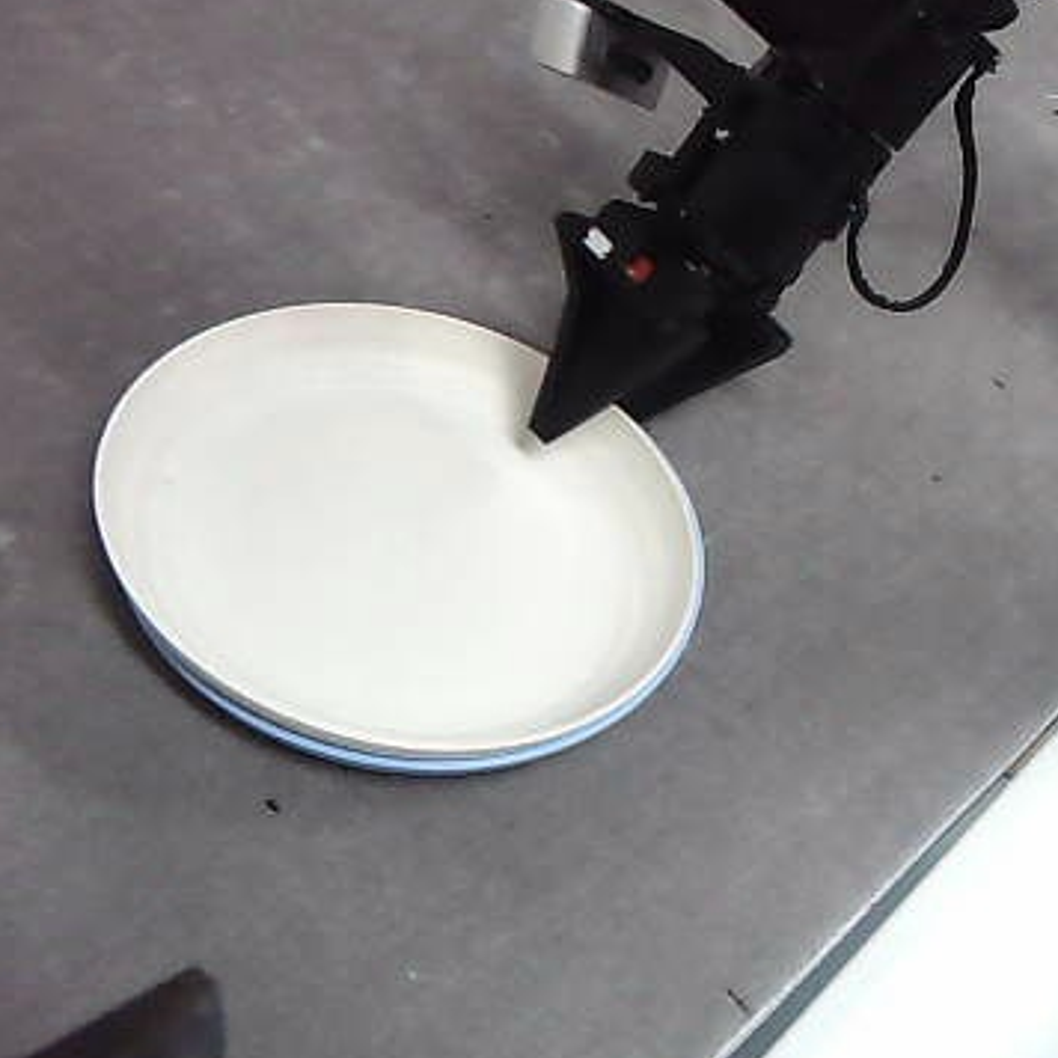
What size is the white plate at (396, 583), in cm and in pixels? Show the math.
Actual size ≈ 20.9 cm
Edges: (111, 425), (679, 652)
Apparent size = sqrt((679 - 111)^2 + (652 - 425)^2) = 612 px
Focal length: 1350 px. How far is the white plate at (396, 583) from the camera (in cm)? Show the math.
Distance = focal length * actual size / apparent size = 1350 * 20.9 / 612 = 46.1 cm
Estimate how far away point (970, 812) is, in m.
0.496
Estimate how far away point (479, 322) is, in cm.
57.5
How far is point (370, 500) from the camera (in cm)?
49.7
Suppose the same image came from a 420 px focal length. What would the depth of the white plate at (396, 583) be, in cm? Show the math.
Distance = focal length * actual size / apparent size = 420 * 20.9 / 612 = 14.3 cm
